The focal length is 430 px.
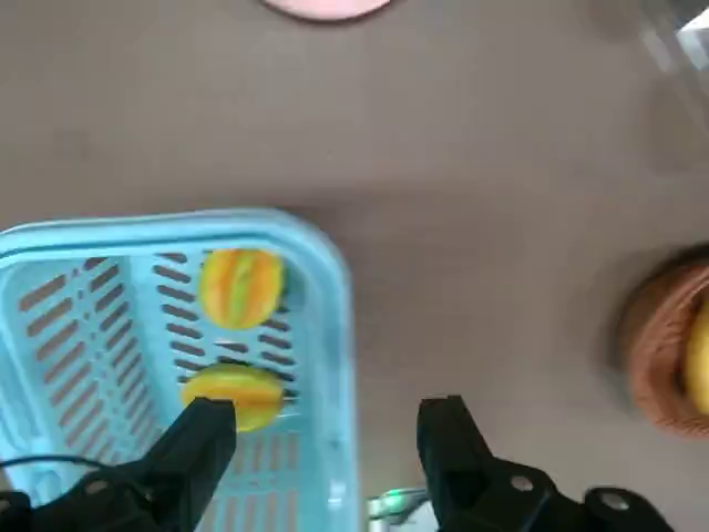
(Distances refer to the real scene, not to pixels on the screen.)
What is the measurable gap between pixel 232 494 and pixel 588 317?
0.444 m

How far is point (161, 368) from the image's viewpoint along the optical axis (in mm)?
462

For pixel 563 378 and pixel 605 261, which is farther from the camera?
pixel 563 378

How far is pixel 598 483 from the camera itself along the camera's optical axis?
2.027 ft

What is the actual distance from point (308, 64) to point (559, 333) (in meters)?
0.408

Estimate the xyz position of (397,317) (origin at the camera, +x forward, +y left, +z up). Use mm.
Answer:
(481, -44, -53)

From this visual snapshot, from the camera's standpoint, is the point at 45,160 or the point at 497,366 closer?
the point at 45,160

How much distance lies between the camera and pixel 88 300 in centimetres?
35.0

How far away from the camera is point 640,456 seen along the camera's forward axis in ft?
1.988

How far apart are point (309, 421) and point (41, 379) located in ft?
0.915

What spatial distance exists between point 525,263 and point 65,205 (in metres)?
0.470

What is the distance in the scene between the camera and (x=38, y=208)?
398 mm

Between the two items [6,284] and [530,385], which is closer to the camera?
[6,284]

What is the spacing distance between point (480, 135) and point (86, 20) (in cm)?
35.7

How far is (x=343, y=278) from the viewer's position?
0.876 feet

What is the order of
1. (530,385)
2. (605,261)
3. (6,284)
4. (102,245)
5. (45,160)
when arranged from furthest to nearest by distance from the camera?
(530,385) > (605,261) > (45,160) > (6,284) > (102,245)

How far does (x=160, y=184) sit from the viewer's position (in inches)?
15.81

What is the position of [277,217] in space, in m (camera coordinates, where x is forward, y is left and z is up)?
(0.248, 0.047, 0.031)

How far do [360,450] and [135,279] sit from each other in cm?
33.7

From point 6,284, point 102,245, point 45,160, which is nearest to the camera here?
point 102,245

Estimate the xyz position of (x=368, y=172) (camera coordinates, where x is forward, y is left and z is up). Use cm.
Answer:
(41.9, -1.0, 9.6)

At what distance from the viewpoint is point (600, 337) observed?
1.715ft

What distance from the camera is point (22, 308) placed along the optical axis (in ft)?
0.923
